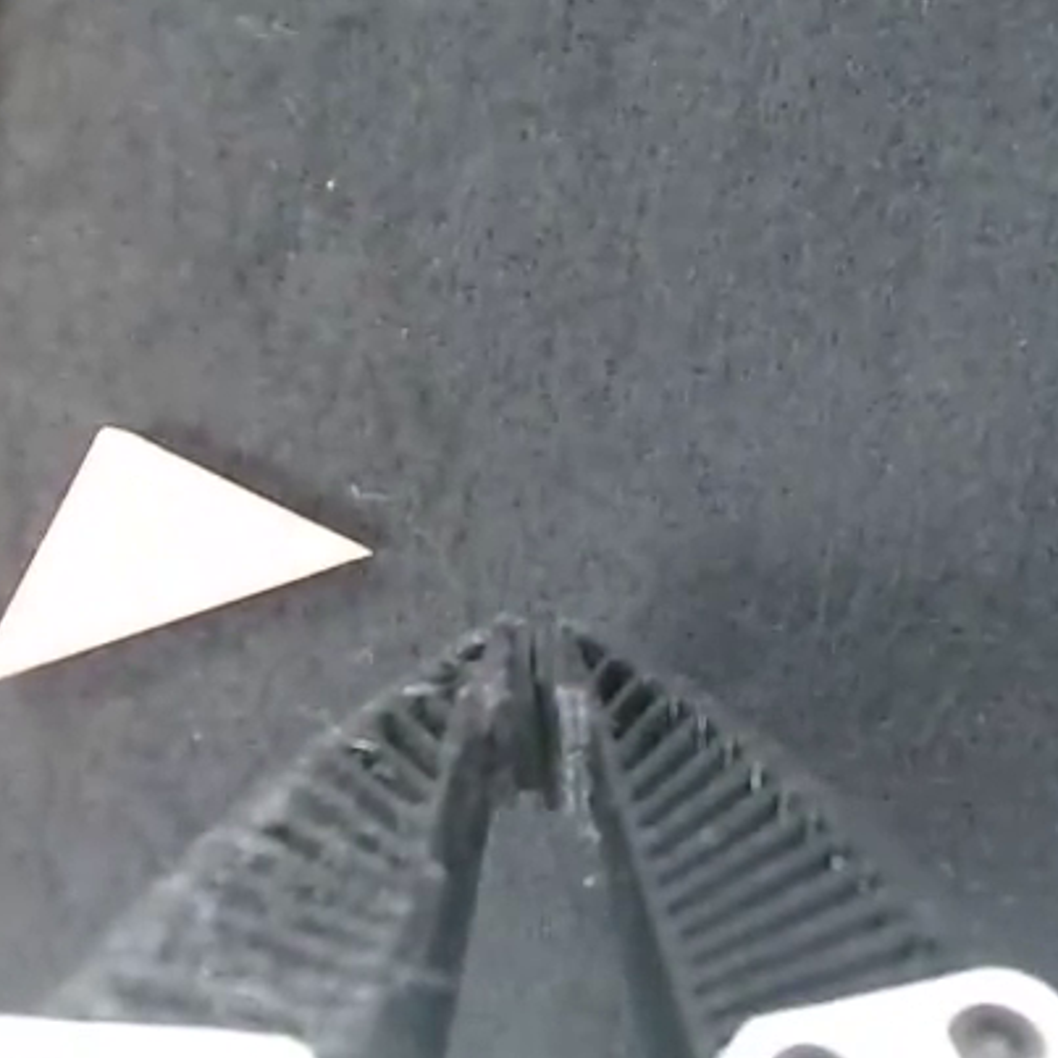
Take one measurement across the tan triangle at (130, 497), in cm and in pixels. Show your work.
True span ≈ 2.5 cm
Endpoints: (108, 429), (172, 621)
Span in pixels = sqrt((172 - 108)^2 + (621 - 429)^2) = 202 px
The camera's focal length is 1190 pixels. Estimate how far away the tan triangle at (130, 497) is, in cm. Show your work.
Depth = focal length * true span / span in pixels = 1190 * 2.5 / 202 = 14.7 cm
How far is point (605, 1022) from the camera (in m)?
0.153
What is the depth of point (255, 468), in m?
0.157
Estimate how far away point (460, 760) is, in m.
0.108
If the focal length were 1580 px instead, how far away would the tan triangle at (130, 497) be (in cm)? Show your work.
Depth = focal length * true span / span in pixels = 1580 * 2.5 / 202 = 19.6 cm
